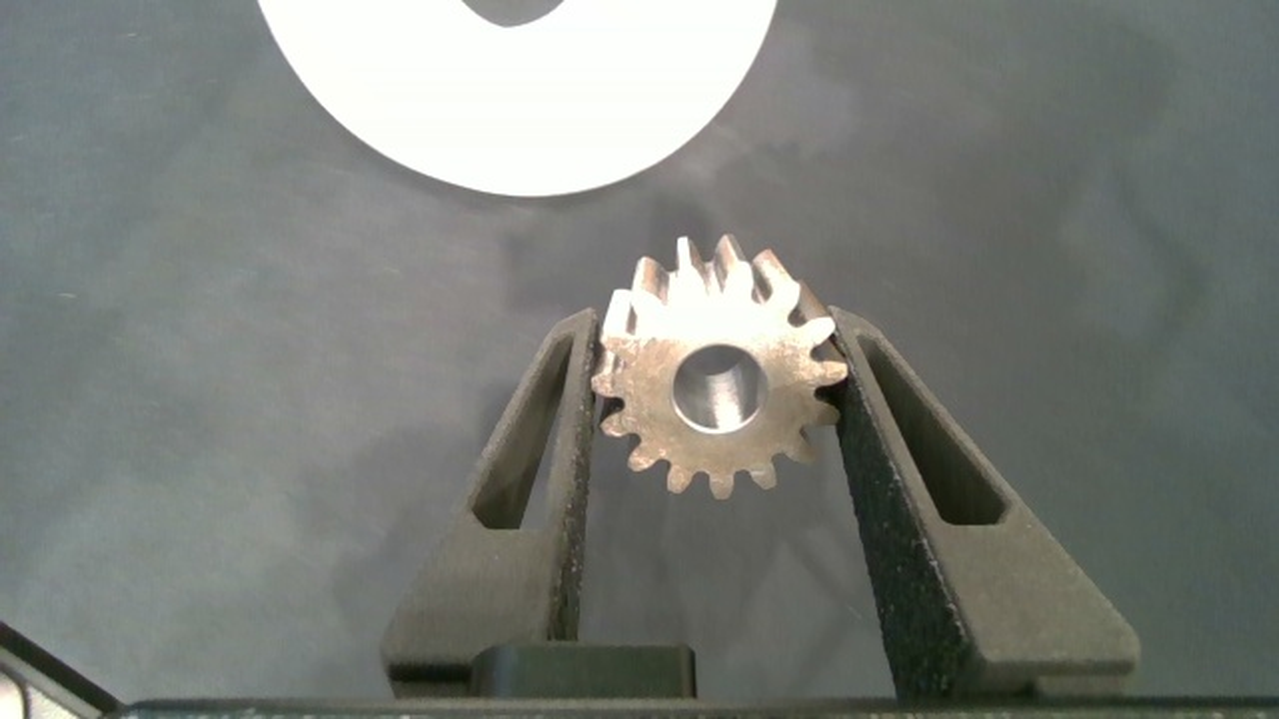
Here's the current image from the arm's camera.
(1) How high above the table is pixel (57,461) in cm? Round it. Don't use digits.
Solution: Zero centimetres.
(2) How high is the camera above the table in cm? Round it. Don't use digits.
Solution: Twenty centimetres.
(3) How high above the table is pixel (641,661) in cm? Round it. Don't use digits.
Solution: Fifteen centimetres.
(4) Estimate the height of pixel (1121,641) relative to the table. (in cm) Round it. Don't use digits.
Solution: Fourteen centimetres.
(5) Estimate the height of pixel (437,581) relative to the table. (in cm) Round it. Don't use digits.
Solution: Fourteen centimetres.
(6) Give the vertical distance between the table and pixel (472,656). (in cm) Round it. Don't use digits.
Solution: Fourteen centimetres.
